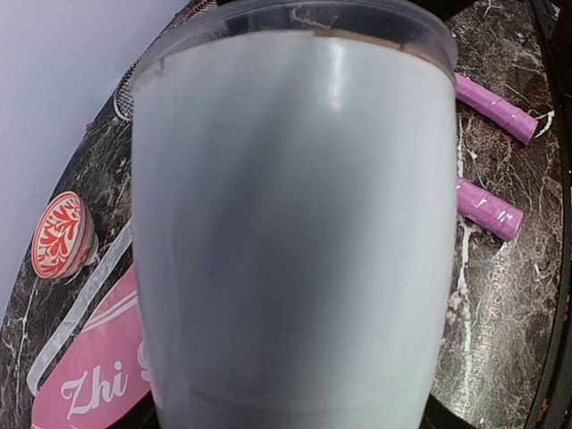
(1) the camera and the spot at pixel column 90, row 192 less than 30 in apart? (yes/no)
Solution: yes
(2) Okay, the spot at pixel column 27, row 319 versus the spot at pixel column 483, row 72: which one's closer to the camera?
Solution: the spot at pixel column 483, row 72
(3) I need to know if the spot at pixel column 61, row 163 is closer than 8 in to the camera. (yes/no)
Solution: no
(4) Let me know the depth of the spot at pixel column 497, row 86.
Solution: 10.5 in
